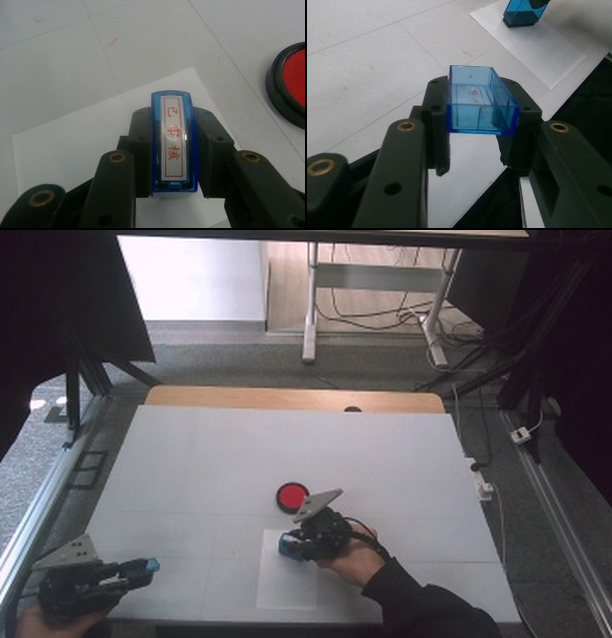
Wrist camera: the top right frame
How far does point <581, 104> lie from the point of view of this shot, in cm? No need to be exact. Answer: 28 cm
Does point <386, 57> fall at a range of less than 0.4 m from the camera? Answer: yes
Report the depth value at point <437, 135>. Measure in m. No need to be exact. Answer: 0.09 m
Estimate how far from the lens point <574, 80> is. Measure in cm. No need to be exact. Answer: 29 cm
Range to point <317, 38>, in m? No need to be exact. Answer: 0.21 m
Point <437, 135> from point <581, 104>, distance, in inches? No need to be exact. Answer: 10 in
